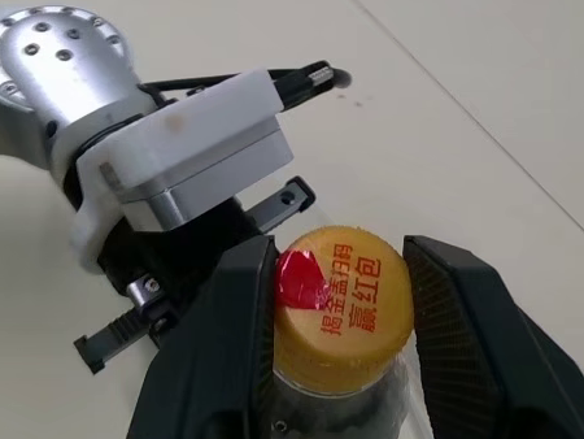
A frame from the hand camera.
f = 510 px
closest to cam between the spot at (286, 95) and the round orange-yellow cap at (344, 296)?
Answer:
The round orange-yellow cap at (344, 296)
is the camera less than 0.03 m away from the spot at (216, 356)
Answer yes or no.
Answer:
No
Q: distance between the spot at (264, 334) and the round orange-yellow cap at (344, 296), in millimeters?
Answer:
23 mm
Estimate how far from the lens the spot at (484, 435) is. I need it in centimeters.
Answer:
6.5 cm
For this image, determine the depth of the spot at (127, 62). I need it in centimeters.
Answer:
19.8 cm
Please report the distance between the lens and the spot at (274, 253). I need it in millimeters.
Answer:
94 mm
